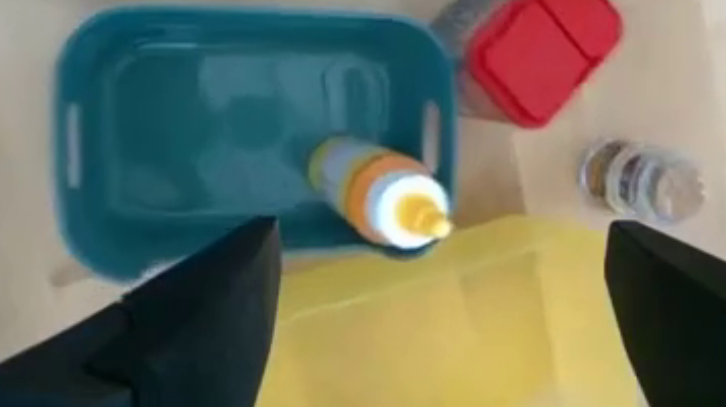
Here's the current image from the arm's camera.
To get my fingers lined up with the teal bin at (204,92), which way and how far do I move sideways in cm? Don't use digits. -> Left ten centimetres.
For the fingertips, which is closer: the yellow nozzle or the yellow tray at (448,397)? -> The yellow nozzle.
Would the gripper still be short of the teal bin after advancing 10 centimetres in the direction it points? Yes or no? -> Yes.
